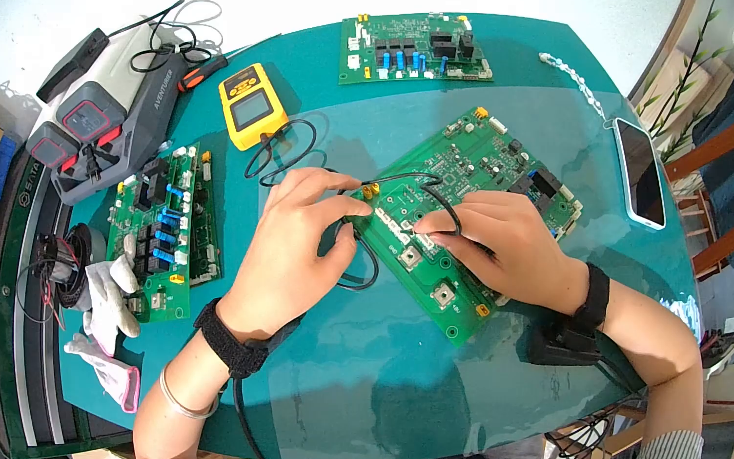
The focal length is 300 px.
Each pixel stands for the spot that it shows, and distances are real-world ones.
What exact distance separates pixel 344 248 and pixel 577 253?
239mm

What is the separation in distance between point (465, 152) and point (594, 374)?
0.886 ft

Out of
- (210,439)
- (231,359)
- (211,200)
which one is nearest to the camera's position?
(231,359)

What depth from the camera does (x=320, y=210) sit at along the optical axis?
211 millimetres

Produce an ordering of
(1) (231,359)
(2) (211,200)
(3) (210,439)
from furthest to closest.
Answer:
(2) (211,200) > (3) (210,439) > (1) (231,359)

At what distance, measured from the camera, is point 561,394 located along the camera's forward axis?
210 mm

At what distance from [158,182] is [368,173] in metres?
0.24

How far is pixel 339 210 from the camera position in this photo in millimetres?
226

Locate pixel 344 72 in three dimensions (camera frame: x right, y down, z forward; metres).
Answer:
(-0.028, -0.210, 0.361)

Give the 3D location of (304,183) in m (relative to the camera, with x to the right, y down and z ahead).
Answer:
(-0.048, -0.035, 0.227)

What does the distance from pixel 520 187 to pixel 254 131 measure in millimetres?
287

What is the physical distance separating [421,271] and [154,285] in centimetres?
27.2

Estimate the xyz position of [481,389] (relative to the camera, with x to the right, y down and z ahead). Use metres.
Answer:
(0.103, 0.139, 0.224)

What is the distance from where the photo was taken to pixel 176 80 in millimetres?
384

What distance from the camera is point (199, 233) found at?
0.958 ft

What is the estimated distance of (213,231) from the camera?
0.30 metres

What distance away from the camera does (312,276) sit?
205mm

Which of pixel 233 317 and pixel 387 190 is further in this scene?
pixel 387 190

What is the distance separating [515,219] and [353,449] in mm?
241

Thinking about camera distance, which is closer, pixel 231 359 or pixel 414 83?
pixel 231 359

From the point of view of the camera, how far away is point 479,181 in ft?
0.95

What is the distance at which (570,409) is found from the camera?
205mm

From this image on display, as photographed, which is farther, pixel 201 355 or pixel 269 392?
pixel 269 392
